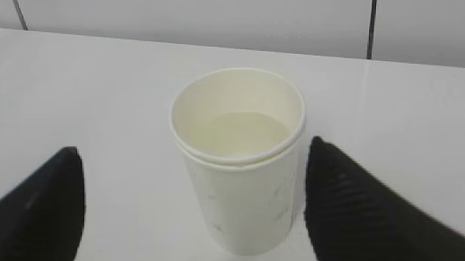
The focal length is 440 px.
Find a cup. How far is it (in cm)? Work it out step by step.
Pixel: (237, 118)
Endpoints: (220, 70), (283, 238)
Size in pixels = √((283 − 220)² + (238 − 70)²) = 179 px
Actual size ≈ 10.6 cm
Distance from the camera = focal length × actual size ÷ size in pixels = 440 × 10.6 ÷ 179 = 26.1 cm
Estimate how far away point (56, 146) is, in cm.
36.7
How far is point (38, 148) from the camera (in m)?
0.369
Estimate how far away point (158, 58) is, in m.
0.457
